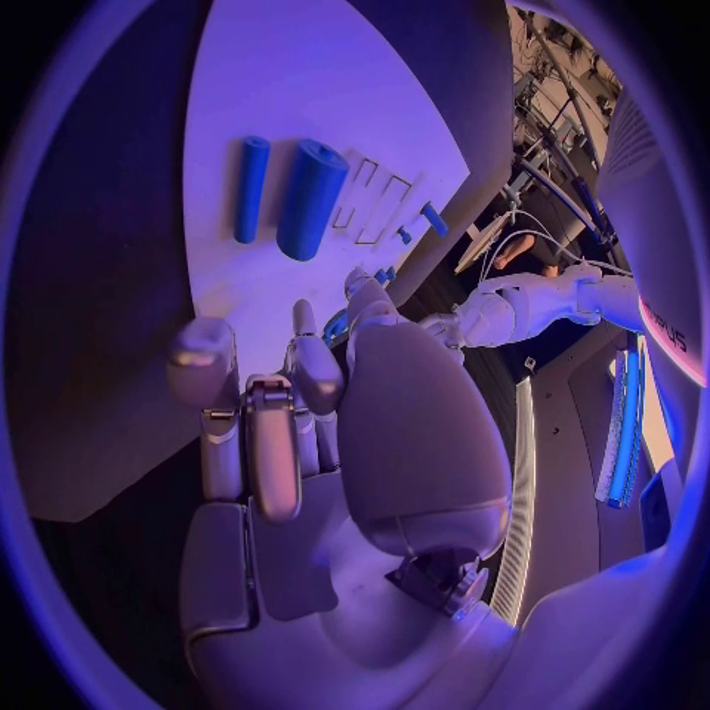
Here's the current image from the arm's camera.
farthest of point [333, 255] and point [352, 193]: point [333, 255]
distance between point [432, 178] and point [333, 255]: 0.16 m
point [329, 190] z-depth: 0.10 m
viewer distance to point [444, 151]: 0.18 m
nearest pick (point [228, 308], point [432, 178]): point [228, 308]
depth of point [419, 193]: 0.22 m
